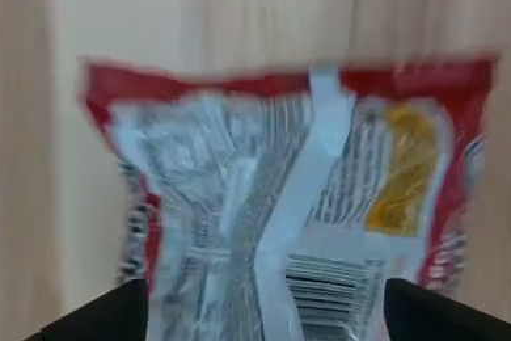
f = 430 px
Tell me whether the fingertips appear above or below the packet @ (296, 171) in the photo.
In the photo, the fingertips are below the packet @ (296, 171).
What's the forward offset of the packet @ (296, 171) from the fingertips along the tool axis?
I'd say 1.8 cm.
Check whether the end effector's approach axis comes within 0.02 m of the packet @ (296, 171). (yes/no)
No.
